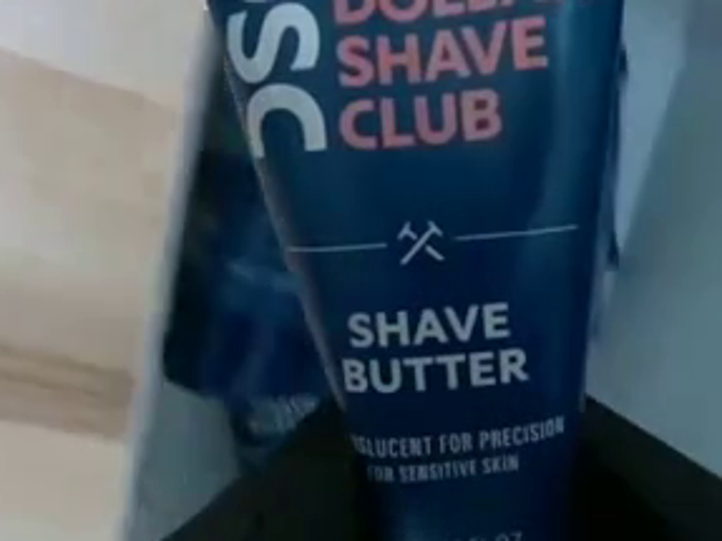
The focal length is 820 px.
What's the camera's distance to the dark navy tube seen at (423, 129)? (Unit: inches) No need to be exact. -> about 3 in
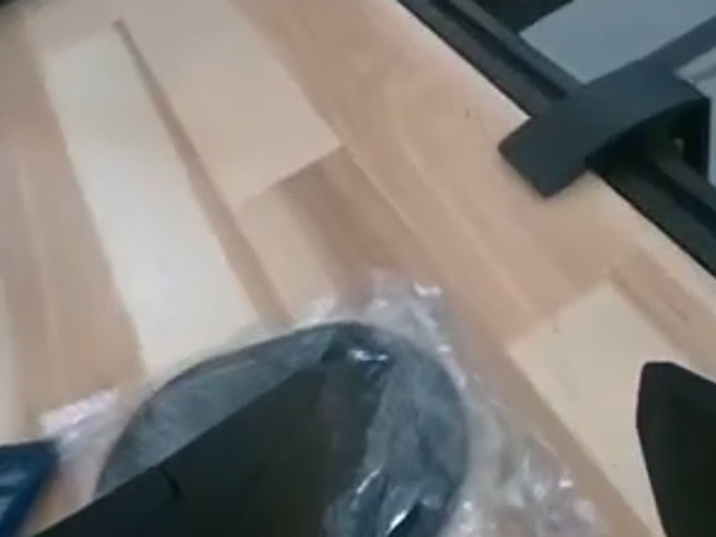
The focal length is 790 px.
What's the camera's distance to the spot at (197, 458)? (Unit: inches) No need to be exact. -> about 3 in
